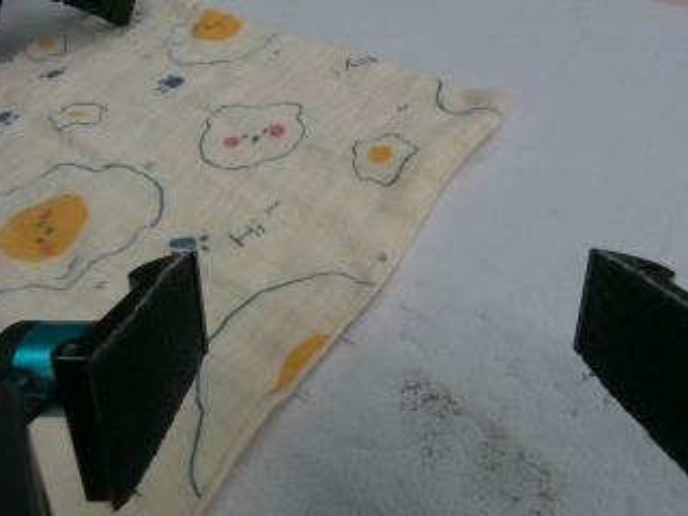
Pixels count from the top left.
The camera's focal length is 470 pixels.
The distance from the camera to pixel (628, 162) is 7.6 in.
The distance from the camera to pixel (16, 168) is 8.9 in.
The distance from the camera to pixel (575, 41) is 10.0 in.
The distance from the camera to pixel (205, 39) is 11.6 in.
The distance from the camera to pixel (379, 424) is 5.3 in.
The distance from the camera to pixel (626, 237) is 6.7 in.
